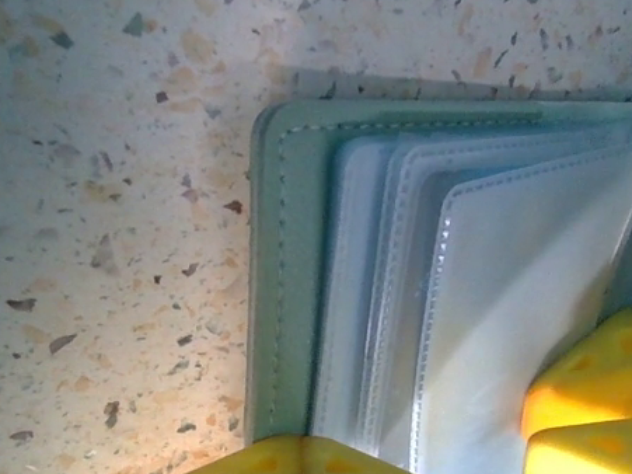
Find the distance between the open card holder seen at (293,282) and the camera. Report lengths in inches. 3.2
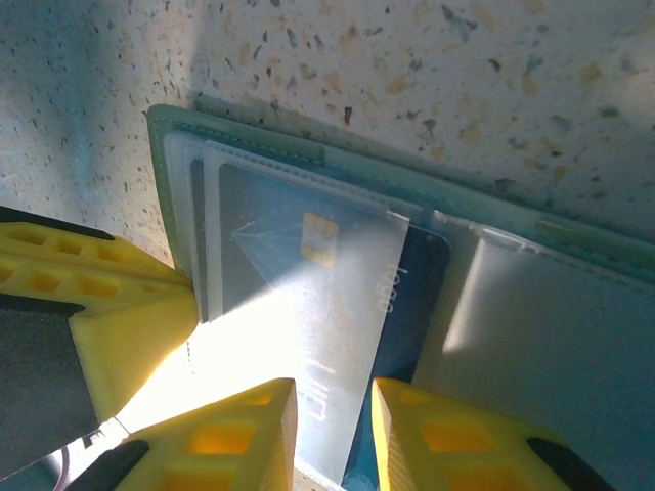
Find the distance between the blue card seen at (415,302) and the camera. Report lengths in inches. 3.2
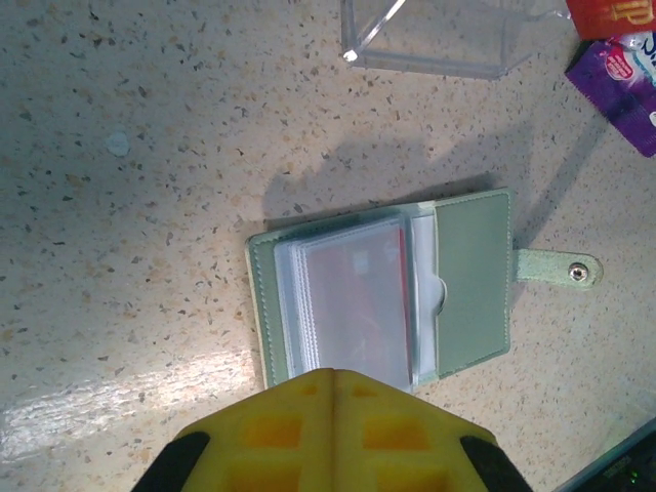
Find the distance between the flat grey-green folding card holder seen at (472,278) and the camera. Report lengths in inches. 8.9
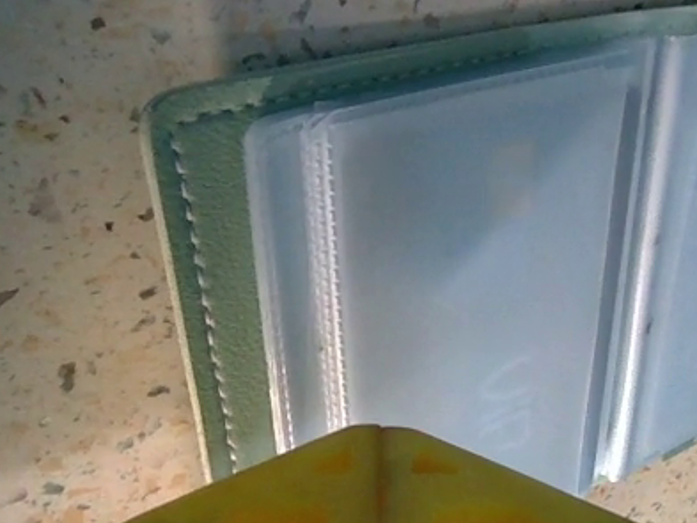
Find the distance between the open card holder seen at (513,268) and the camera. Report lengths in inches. 4.5
